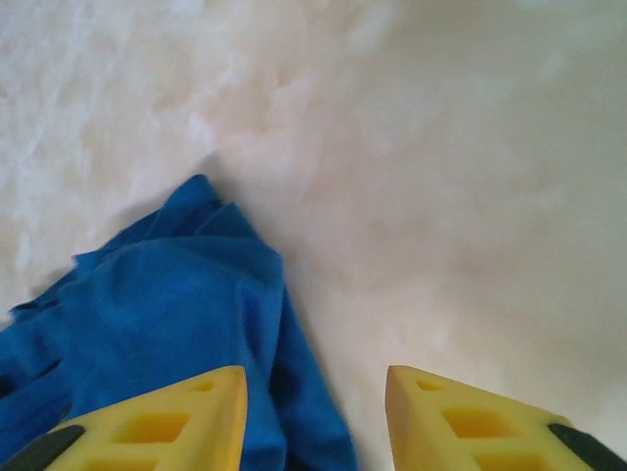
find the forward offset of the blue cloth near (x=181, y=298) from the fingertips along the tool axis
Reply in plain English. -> Close to 4.3 cm.
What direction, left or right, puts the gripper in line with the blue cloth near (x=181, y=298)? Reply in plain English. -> Pretty sure it's left.
